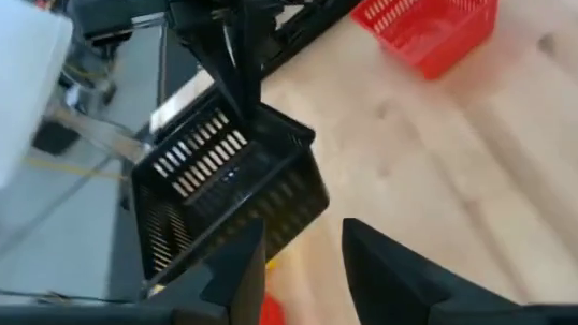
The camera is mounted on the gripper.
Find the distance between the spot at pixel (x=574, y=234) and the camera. I'd estimate 281 mm.
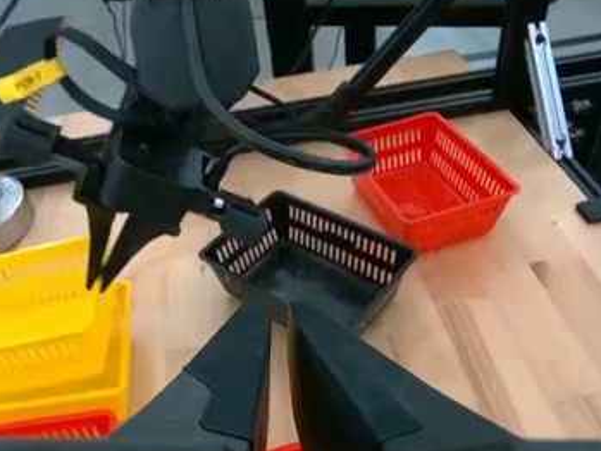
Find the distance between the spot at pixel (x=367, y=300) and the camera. I'd estimate 502 mm.
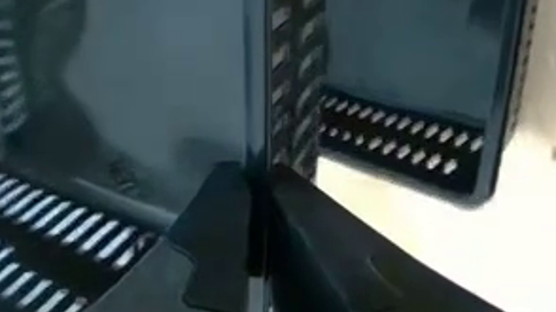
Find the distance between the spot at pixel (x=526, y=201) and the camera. I'd estimate 281 mm.
